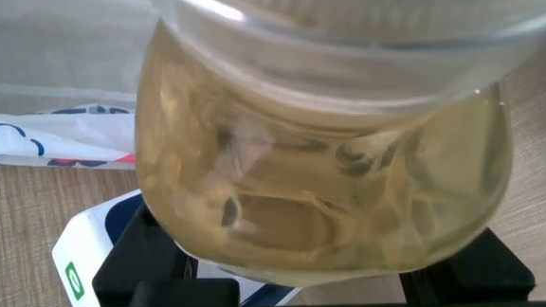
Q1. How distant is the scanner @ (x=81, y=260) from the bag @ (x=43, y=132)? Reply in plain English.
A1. Somewhere around 3.0 inches.

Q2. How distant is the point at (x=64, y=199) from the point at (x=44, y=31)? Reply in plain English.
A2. Somewhere around 5.7 inches.

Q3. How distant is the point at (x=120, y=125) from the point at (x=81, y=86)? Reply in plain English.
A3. Somewhere around 2.8 inches.

